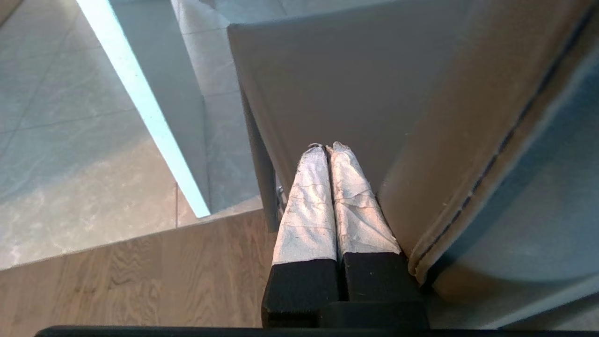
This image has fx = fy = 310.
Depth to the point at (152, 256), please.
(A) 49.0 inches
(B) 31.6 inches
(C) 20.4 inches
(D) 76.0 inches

B

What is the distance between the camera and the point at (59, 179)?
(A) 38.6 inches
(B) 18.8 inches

A

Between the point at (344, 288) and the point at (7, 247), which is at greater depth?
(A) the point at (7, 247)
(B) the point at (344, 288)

A

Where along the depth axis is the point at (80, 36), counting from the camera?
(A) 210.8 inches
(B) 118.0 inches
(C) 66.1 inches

C

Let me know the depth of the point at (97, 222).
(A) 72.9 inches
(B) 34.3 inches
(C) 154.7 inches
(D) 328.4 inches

B

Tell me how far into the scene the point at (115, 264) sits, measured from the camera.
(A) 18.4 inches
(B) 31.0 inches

B

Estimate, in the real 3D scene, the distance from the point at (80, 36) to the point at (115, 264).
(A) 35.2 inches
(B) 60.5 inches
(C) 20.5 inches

B

